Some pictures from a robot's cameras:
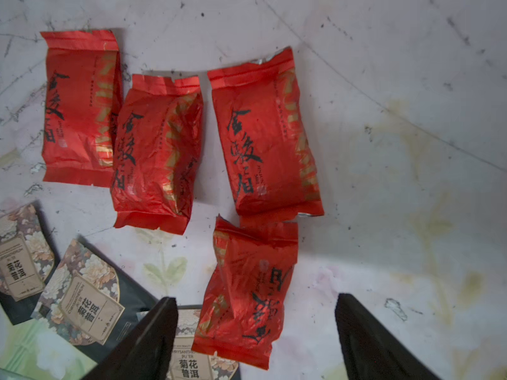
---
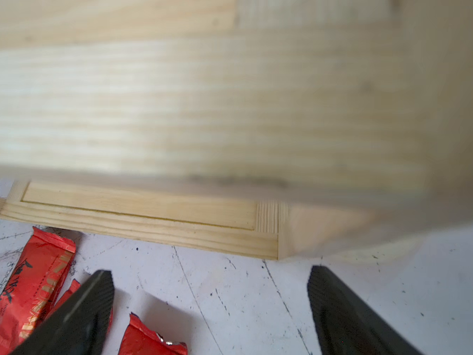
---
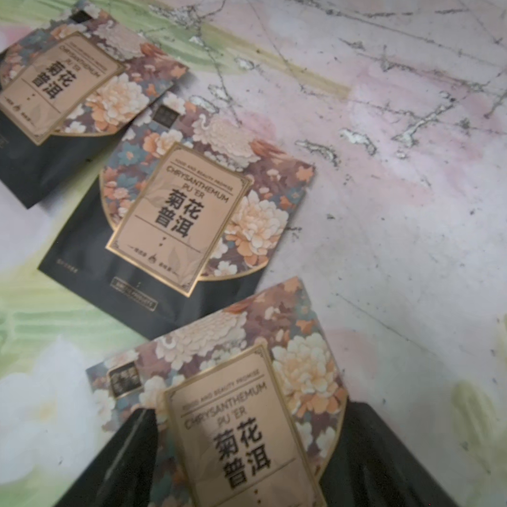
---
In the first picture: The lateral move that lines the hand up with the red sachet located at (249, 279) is 4 millimetres to the left.
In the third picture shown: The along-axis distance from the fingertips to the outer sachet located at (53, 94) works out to 89 millimetres.
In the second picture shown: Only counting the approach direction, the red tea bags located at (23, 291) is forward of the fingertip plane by 77 millimetres.
